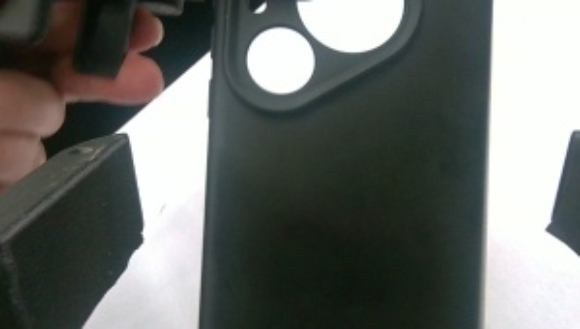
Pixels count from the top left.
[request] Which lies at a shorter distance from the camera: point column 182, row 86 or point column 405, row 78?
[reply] point column 405, row 78
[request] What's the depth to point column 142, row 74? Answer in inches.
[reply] 5.6
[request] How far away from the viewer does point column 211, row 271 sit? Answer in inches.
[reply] 4.2
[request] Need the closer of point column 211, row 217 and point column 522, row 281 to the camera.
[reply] point column 211, row 217
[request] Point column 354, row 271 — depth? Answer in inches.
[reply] 4.0
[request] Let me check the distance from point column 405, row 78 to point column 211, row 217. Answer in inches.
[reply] 2.3
